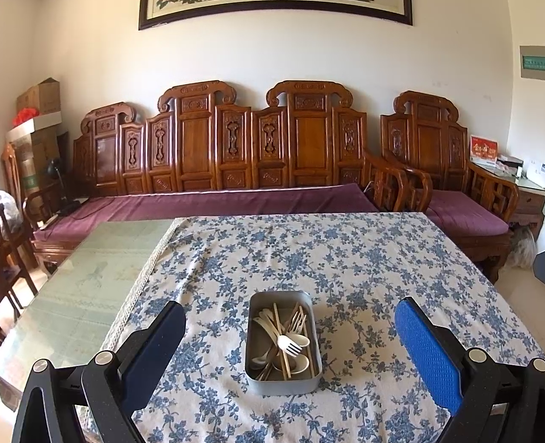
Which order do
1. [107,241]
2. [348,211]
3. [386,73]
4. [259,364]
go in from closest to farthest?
[259,364]
[107,241]
[348,211]
[386,73]

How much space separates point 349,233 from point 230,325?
0.500m

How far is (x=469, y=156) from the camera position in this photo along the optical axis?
1.468m

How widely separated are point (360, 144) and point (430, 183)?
24.05 inches

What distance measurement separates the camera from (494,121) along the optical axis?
4.597 ft

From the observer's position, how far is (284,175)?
5.134 feet

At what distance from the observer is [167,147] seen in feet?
5.069

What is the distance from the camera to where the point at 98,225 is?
37.21 inches

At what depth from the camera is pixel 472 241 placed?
40.61 inches

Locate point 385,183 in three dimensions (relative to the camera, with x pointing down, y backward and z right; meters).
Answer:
(-0.191, -1.192, 0.550)

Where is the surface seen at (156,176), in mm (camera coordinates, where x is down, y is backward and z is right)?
(-296, -1581, -763)

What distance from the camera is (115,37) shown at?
4.150ft

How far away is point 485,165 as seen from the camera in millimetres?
1405

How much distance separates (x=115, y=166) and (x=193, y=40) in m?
0.994

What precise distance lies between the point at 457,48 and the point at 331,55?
99.0cm

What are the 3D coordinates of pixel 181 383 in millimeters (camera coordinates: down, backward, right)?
(283, -380, -168)

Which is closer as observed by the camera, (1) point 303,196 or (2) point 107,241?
(2) point 107,241

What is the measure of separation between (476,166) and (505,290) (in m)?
0.857

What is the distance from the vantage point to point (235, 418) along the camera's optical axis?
327 mm

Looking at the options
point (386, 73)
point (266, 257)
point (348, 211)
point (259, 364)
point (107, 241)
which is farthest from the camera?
point (386, 73)

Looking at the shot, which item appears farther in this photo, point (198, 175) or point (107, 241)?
point (198, 175)

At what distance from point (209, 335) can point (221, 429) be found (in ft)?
0.674

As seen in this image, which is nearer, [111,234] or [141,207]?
[111,234]
